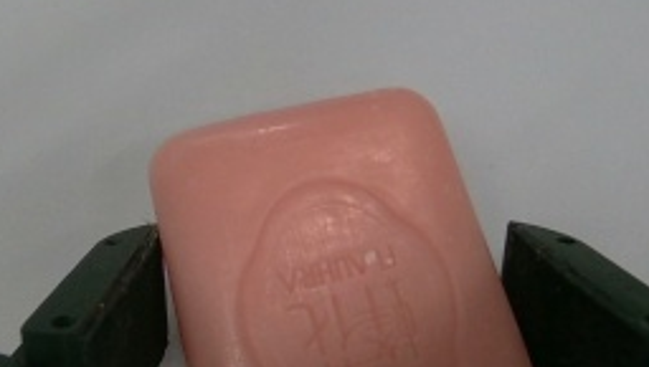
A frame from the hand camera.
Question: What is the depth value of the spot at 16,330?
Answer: I'd say 0.104 m.

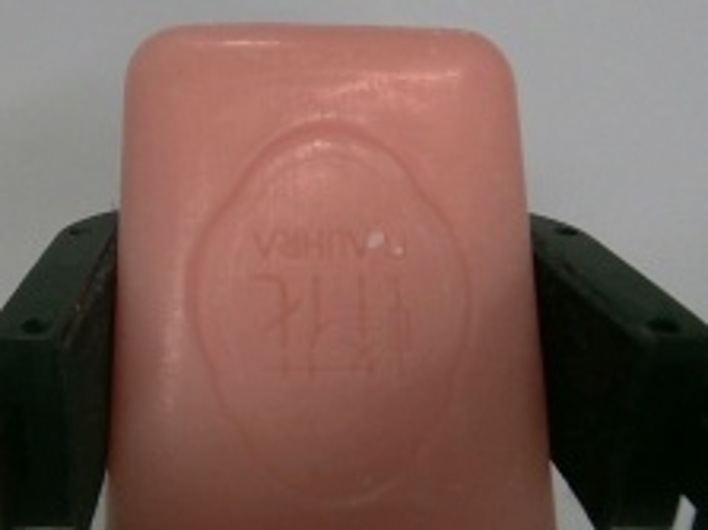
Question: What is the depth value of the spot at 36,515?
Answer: I'd say 0.069 m.

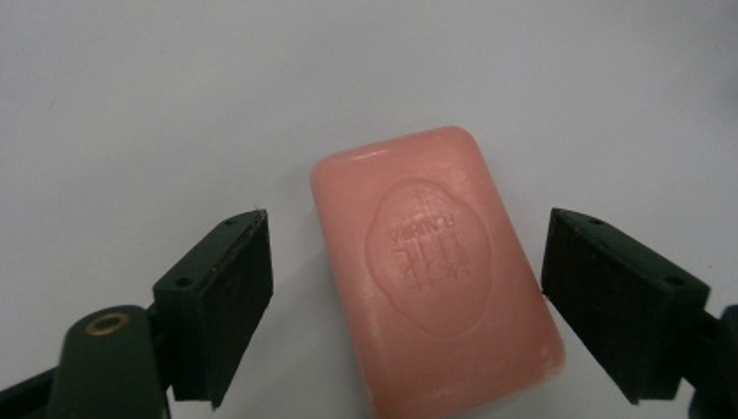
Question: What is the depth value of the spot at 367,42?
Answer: I'd say 0.163 m.

